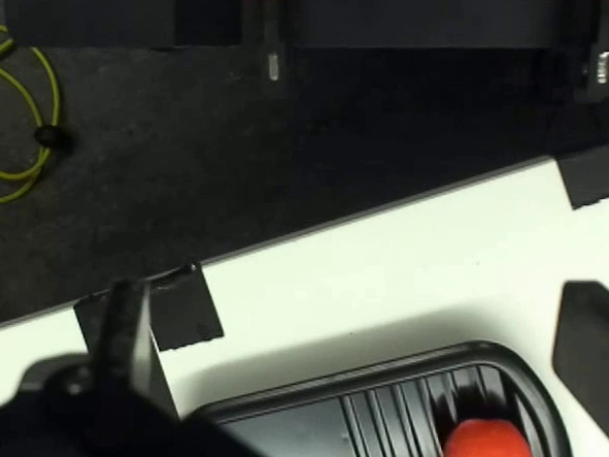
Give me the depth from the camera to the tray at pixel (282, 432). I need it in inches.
21.5 inches
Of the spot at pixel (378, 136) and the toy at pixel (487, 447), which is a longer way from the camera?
the spot at pixel (378, 136)
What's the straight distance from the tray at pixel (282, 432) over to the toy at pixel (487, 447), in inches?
5.5 inches
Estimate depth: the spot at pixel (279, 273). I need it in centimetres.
52.6 centimetres
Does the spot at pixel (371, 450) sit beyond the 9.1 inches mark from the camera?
yep
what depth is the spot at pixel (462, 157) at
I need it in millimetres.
1336 millimetres
